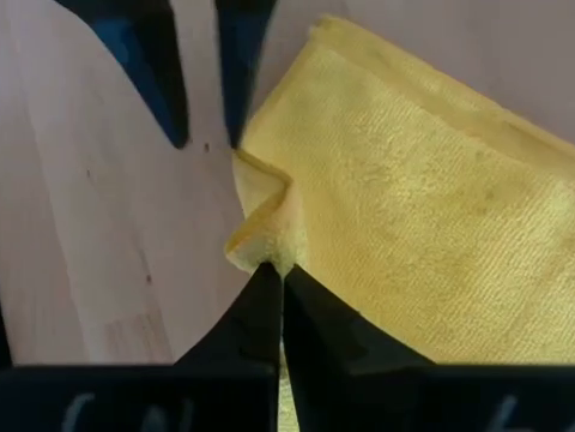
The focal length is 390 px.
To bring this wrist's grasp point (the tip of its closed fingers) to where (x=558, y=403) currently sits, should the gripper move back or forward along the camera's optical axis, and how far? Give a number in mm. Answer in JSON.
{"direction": "back", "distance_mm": 72}

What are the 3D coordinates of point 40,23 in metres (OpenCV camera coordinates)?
(-0.152, -0.119, 0.222)

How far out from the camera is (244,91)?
0.486 ft

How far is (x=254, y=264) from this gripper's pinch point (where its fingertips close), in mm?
10

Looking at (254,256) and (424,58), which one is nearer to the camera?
(254,256)

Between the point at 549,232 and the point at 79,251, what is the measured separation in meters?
0.23

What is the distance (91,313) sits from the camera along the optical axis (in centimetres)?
20.2

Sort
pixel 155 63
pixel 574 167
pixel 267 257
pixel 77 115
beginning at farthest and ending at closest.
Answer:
pixel 77 115 → pixel 574 167 → pixel 155 63 → pixel 267 257

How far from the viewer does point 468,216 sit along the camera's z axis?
19.0 cm

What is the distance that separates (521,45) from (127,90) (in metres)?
0.20

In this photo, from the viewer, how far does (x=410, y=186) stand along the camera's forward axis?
0.631ft

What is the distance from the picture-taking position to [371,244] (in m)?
0.19

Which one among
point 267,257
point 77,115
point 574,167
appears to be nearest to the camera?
point 267,257

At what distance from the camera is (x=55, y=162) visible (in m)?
0.21

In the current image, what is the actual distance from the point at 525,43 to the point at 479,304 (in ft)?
0.41

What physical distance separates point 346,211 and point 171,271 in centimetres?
9.5

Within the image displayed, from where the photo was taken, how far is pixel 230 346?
0.06 m

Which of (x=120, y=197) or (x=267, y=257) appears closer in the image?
(x=267, y=257)

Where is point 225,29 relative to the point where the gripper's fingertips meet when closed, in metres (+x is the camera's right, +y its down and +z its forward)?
(-0.020, -0.081, 0.020)

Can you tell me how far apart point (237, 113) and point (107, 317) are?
0.13m

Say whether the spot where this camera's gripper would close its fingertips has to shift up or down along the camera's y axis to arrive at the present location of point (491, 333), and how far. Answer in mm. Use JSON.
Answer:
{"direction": "down", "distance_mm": 35}

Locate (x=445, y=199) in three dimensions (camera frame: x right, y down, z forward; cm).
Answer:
(7.3, -0.8, 19.1)

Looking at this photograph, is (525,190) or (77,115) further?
(77,115)

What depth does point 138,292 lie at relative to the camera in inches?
7.91

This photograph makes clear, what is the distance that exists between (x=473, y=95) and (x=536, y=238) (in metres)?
0.07

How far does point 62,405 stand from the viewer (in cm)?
3.2

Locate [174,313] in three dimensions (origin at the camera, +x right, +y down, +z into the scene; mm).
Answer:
(-60, 51, 198)
